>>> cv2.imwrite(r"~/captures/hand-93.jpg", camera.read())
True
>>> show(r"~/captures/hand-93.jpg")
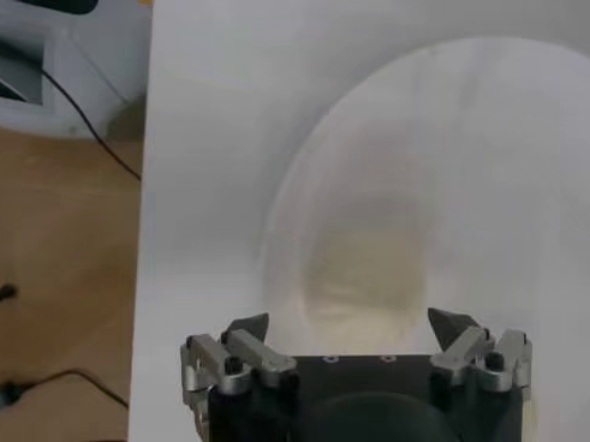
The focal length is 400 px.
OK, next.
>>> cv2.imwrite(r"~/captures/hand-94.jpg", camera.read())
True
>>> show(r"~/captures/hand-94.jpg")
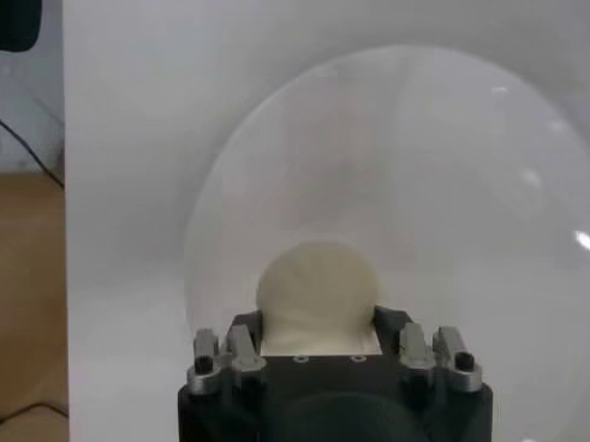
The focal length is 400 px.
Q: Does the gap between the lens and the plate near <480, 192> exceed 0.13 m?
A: Yes.
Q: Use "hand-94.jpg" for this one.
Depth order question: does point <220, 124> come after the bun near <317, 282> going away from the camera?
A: Yes.
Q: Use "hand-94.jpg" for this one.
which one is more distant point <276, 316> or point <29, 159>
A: Point <29, 159>.
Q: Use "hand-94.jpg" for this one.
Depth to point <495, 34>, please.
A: Approximately 0.293 m.
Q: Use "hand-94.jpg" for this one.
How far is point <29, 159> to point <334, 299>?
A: Approximately 0.797 m.
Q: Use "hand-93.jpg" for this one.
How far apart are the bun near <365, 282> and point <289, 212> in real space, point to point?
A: Approximately 0.071 m.
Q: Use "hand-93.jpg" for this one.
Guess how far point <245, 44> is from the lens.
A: Approximately 0.262 m.
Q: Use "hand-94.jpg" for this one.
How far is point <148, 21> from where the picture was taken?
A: Approximately 0.269 m.
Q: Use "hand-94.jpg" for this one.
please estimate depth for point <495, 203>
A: Approximately 0.290 m.
